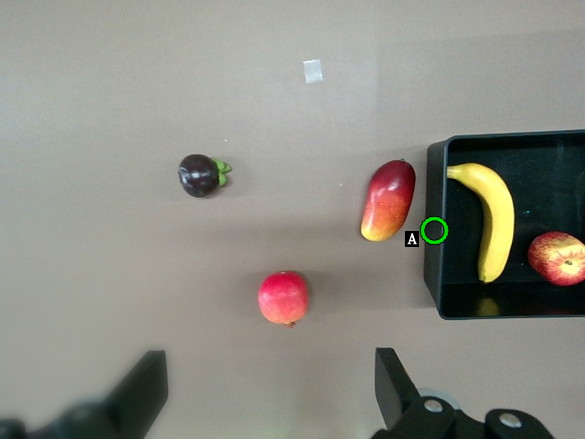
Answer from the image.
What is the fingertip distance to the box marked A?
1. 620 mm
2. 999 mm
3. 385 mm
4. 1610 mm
3
